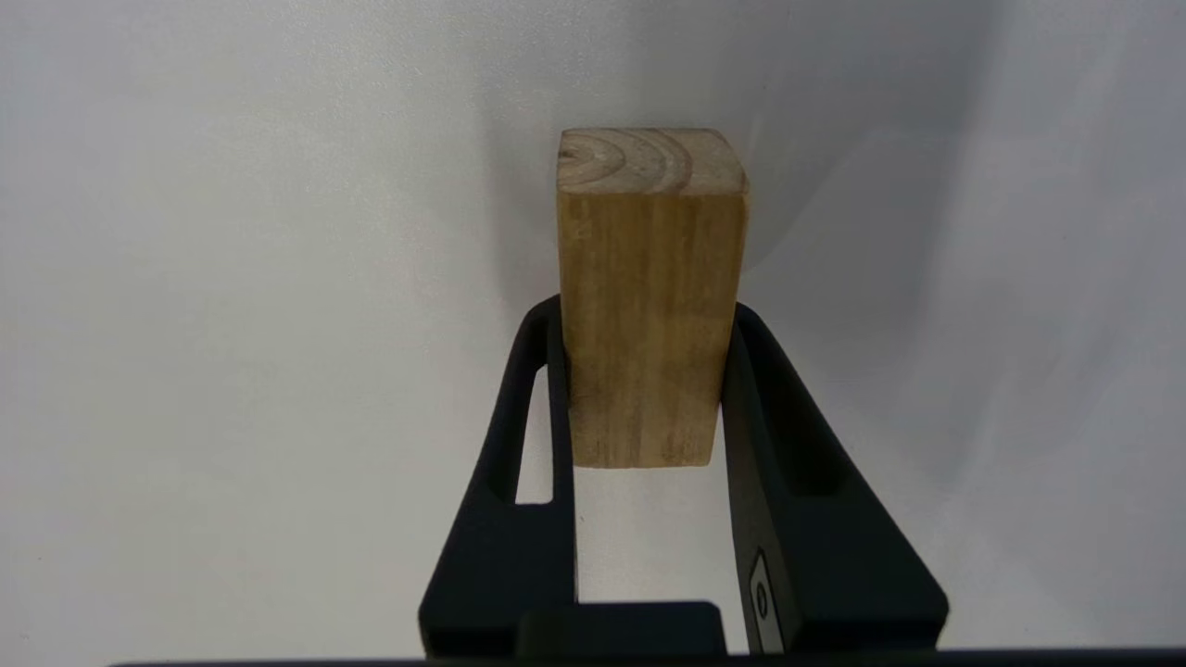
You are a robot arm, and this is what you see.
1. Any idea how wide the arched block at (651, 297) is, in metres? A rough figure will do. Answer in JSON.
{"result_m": 0.03}
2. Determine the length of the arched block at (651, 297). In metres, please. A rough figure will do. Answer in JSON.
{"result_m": 0.06}
